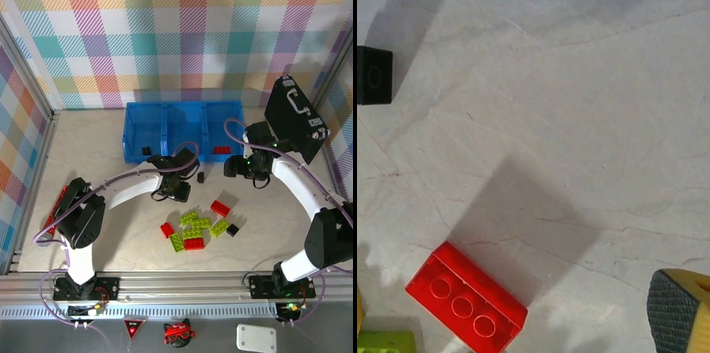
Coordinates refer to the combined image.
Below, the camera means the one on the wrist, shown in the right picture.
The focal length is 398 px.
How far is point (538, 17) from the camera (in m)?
0.214
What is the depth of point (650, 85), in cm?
20.4
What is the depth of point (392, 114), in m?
0.243
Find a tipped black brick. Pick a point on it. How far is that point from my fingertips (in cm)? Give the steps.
Where the fingertips would meet: pixel (504, 293), depth ≈ 9.3 cm
Tipped black brick: pixel (362, 75), depth ≈ 21.0 cm
Ahead = object depth - fingertip depth = 21.0 - 9.3 = 11.7 cm
Right of the fingertips ≈ -7.4 cm
Down from the fingertips ≈ -7.1 cm
Total distance = √(ahead² + right² + down²) = √(11.7² + (-7.4)² + (-7.1)²) = 15.6 cm
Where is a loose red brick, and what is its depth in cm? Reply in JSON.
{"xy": [466, 303], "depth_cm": 22.1}
